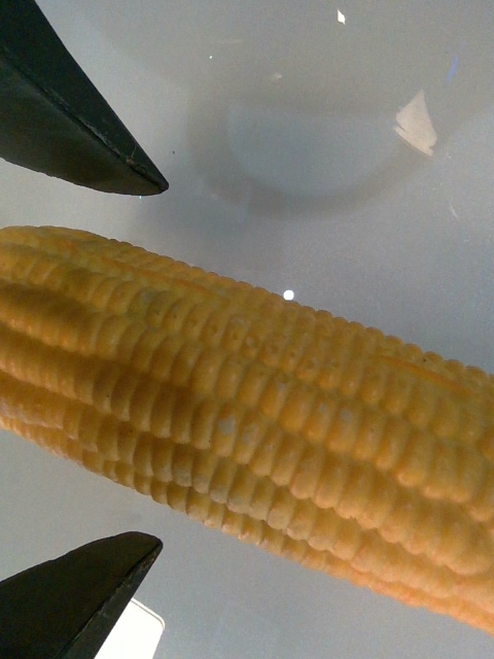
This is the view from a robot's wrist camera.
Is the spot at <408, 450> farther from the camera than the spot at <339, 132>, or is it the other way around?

The spot at <339, 132>.

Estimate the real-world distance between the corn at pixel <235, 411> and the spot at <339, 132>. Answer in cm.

9.5 cm.

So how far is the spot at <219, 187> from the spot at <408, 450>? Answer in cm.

9.7 cm.

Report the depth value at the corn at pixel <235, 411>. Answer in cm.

6.6 cm.

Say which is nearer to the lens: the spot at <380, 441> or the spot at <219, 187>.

The spot at <380, 441>.

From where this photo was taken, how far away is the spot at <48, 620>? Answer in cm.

7.4 cm.

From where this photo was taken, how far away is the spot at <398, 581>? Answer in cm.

6.4 cm.

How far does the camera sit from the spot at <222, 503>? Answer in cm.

6.8 cm.

